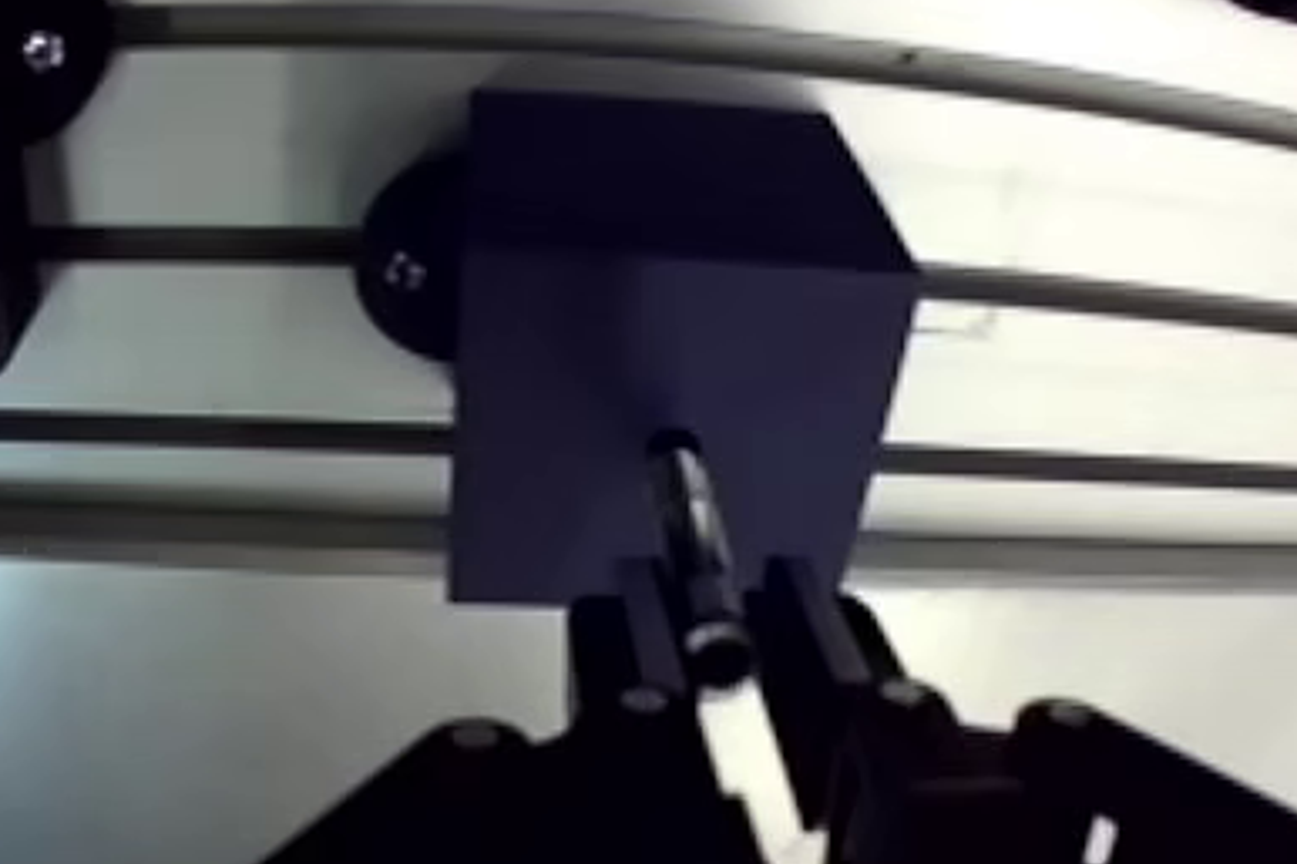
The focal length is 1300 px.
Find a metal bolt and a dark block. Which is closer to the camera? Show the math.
Metal bolt: at (45, 42), depth ≈ 23.0 cm
Dark block: at (687, 260), depth ≈ 19.7 cm
Comparison: 19.7 < 23.0
Closer to the camera: dark block
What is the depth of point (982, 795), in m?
0.109
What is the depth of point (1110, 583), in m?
0.322
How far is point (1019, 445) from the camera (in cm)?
30.4
